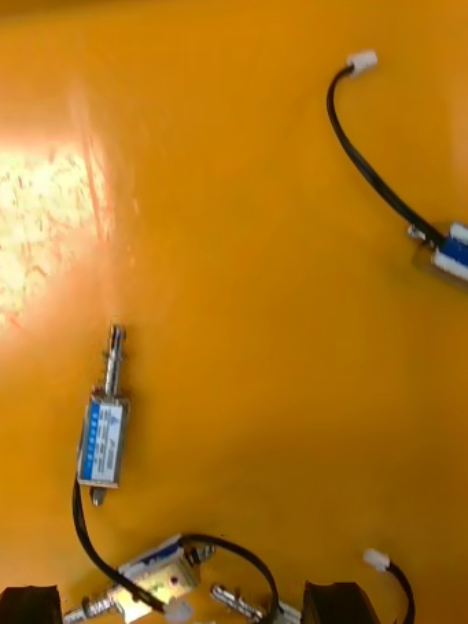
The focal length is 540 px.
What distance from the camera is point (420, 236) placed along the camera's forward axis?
0.610ft

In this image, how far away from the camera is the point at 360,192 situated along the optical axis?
18.8cm

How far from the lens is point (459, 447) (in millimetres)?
202

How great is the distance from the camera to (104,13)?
170 mm

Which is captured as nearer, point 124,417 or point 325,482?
point 124,417

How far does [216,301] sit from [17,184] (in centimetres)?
7.5

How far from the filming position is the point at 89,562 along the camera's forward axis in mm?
189

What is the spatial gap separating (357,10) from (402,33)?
0.02 m

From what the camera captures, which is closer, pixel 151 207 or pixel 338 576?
pixel 151 207

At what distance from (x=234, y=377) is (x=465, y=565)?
0.388 ft

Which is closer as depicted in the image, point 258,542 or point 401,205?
point 401,205

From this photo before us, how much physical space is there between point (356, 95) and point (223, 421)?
0.12 meters

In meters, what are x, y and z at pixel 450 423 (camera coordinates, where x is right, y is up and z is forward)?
(0.079, -0.041, 0.201)

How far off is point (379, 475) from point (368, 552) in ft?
0.10

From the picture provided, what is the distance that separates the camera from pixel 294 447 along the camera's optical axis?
0.637ft

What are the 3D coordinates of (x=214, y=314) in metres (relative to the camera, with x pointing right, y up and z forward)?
(-0.007, -0.001, 0.185)

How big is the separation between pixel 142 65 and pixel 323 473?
6.00 inches

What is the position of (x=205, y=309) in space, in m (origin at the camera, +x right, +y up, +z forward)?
(-0.010, 0.001, 0.185)

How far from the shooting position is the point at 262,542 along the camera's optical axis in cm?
19.6

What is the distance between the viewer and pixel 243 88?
179 mm

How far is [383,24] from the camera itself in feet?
0.60
